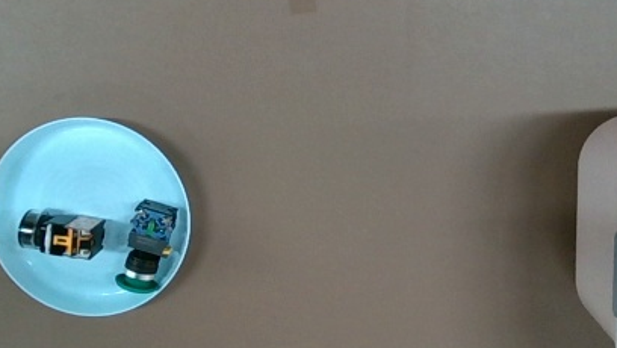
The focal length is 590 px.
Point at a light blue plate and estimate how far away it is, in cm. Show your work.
Pixel: (96, 168)
Opposite edges: (87, 118), (87, 315)
Span in the image = 315 − 118 = 197 px
Real span ≈ 18.3 cm
Distance = focal length × real span ÷ span in the image = 590 × 18.3 ÷ 197 = 54.8 cm
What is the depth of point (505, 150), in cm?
53.3
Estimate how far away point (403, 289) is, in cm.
55.4
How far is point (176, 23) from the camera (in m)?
0.517
